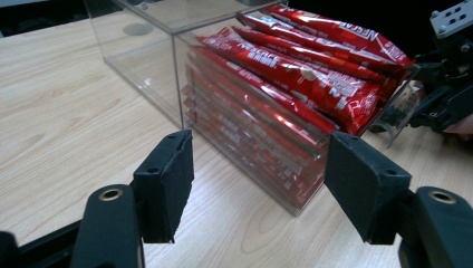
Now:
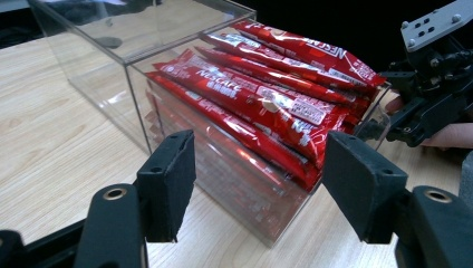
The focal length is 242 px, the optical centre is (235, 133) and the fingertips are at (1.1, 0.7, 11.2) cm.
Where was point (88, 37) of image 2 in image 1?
[142, 12]
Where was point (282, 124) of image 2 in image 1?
[319, 91]
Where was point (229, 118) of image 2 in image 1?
[267, 86]
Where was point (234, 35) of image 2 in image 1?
[268, 17]
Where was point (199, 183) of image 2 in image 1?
[228, 155]
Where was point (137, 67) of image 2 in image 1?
[182, 38]
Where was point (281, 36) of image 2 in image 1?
[315, 18]
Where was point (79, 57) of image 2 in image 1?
[115, 39]
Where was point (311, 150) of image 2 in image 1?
[348, 112]
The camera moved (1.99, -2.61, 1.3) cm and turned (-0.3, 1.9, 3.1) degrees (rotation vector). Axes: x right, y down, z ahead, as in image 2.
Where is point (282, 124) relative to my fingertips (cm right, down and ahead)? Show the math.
In image 1: (319, 91)
Lens distortion: small
Corrected for the turn = (319, 91) rotated by (0.3, -1.9, -3.1) degrees = (308, 86)
Shift in y = 86 − 124 = -38 px
Pixels from centre = 86 − 133 = -47 px
Depth = (focal length × move down − pixels from centre × move ahead) ÷ shift = (242 × (-2.61) − (-47) × 1.3) ÷ (-38) = (-631.62 − (-61.1)) ÷ (-38) = -570.52 ÷ (-38) = 15.0 cm
Right of the camera = (x − centre x) × depth ÷ focal length = (282 − 235) × 15.0 ÷ 242 = 2.9 cm
Down from the camera = (y − centre y) × depth ÷ focal length = (124 − 133) × 15.0 ÷ 242 = -0.6 cm
From the fingertips = (right, down, depth) − fingertips = (2.9, -0.6, 15.0) − (1.1, 0.7, 11.2) = (1.8, -1.3, 3.8) cm
Between the fingers? no
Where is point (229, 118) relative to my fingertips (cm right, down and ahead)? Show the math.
In image 1: (267, 86)
Lens distortion: small
Corrected for the turn = (267, 86) rotated by (0.3, -1.9, -3.1) degrees = (256, 83)
Shift in y = 83 − 118 = -35 px
Pixels from centre = 83 − 133 = -50 px
Depth = (focal length × move down − pixels from centre × move ahead) ÷ shift = (242 × (-2.61) − (-50) × 1.3) ÷ (-35) = (-631.62 − (-65)) ÷ (-35) = -566.62 ÷ (-35) = 16.2 cm
Right of the camera = (x − centre x) × depth ÷ focal length = (229 − 235) × 16.2 ÷ 242 = -0.4 cm
Down from the camera = (y − centre y) × depth ÷ focal length = (118 − 133) × 16.2 ÷ 242 = -1.0 cm
From the fingertips = (right, down, depth) − fingertips = (-0.4, -1.0, 16.2) − (1.1, 0.7, 11.2) = (-1.5, -1.7, 5.0) cm
Between the fingers? no
